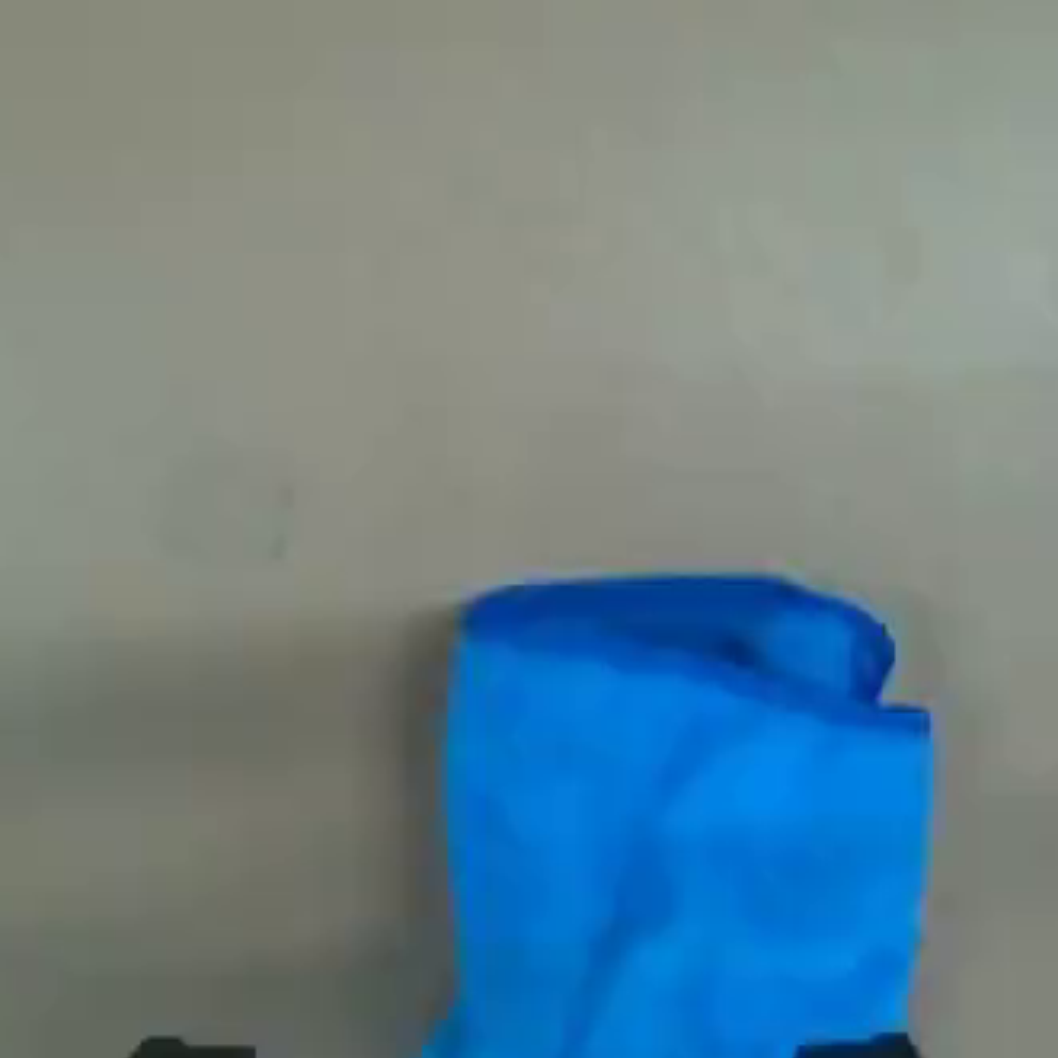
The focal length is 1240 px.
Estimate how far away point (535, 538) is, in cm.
28.4
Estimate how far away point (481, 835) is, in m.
0.255
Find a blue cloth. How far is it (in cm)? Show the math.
Pixel: (682, 775)
Endpoints: (456, 898), (912, 963)
Apparent span = sqrt((912 - 456)^2 + (963 - 898)^2) = 461 px
True span: about 10.0 cm
Depth = focal length * true span / apparent span = 1240 * 10.0 / 461 = 26.9 cm
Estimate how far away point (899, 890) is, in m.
0.263
